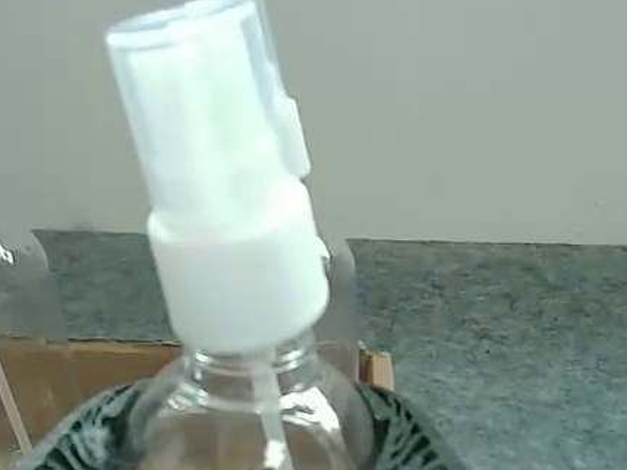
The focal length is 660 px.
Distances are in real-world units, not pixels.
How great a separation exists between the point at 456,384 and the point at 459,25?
0.562 feet

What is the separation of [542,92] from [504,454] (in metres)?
0.187

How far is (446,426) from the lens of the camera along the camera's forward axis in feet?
0.767

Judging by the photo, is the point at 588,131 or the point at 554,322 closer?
the point at 554,322

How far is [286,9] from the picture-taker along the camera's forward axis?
330 millimetres

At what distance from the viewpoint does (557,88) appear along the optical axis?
1.087ft

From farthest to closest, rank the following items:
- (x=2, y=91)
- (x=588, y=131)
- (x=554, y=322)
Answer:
(x=2, y=91) > (x=588, y=131) > (x=554, y=322)

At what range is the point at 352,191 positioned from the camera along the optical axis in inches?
14.40

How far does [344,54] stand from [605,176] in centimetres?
14.6

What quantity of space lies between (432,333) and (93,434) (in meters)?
0.204

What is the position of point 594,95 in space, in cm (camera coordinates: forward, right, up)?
(33.1, 13.4, 6.6)

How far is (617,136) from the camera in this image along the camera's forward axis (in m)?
0.338

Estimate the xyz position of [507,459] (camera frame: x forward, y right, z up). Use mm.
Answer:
(220, 64, -74)

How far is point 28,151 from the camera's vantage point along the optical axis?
0.378 meters

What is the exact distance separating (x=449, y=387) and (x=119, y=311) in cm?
15.6

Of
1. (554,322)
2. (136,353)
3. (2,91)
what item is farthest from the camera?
(2,91)

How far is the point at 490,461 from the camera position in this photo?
0.219 metres

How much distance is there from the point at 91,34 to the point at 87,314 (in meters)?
0.148

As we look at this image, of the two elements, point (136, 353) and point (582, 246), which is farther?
point (582, 246)

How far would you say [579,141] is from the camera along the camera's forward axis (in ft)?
1.120

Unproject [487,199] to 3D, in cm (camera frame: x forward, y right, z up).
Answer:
(36.0, 9.2, 1.8)

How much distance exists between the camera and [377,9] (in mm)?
326

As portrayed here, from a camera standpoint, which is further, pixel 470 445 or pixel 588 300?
pixel 588 300
